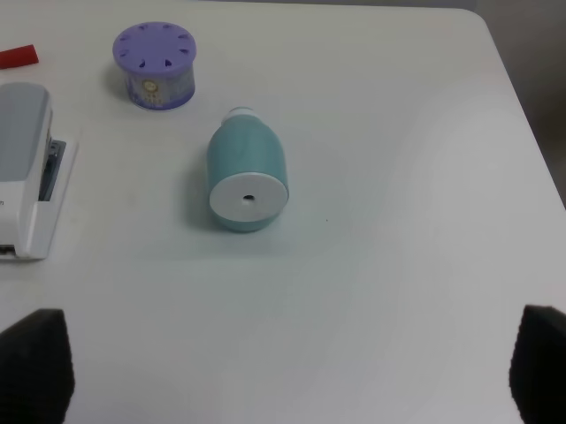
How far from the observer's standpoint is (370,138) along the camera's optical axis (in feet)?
1.694

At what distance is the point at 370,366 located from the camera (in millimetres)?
381

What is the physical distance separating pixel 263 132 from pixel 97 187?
161 millimetres

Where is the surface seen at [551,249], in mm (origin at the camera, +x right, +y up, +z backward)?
(226, -29, -449)

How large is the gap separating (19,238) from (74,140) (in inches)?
5.11

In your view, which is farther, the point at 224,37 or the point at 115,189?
the point at 224,37

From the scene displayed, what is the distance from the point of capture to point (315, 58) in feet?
1.918

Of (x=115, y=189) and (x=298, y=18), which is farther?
(x=298, y=18)

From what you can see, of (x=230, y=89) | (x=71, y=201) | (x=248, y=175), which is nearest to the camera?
(x=248, y=175)

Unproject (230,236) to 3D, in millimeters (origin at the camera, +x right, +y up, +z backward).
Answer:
(-42, -17, -440)

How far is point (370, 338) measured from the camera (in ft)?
1.290

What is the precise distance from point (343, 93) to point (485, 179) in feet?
0.545

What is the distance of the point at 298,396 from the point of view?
1.200 ft

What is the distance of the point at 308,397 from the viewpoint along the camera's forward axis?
36.6 cm

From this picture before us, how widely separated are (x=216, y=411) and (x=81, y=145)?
27.5cm

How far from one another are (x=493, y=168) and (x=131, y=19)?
422 millimetres

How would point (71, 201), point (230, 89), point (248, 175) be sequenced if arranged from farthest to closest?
1. point (230, 89)
2. point (71, 201)
3. point (248, 175)

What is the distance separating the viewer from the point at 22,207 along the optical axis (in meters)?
0.383

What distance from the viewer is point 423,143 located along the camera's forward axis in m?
0.516

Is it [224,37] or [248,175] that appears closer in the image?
[248,175]

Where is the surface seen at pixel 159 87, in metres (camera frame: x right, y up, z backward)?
(-0.113, 0.118, -0.497)

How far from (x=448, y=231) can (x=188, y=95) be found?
0.278m

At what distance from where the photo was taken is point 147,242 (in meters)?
0.433
